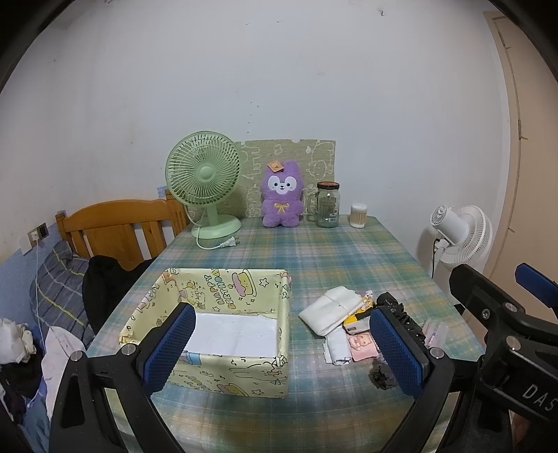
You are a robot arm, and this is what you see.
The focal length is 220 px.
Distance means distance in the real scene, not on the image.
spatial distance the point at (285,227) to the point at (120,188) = 0.73 metres
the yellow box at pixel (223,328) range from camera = 0.31 metres
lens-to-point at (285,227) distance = 0.70 metres
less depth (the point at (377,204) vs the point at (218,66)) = the point at (218,66)
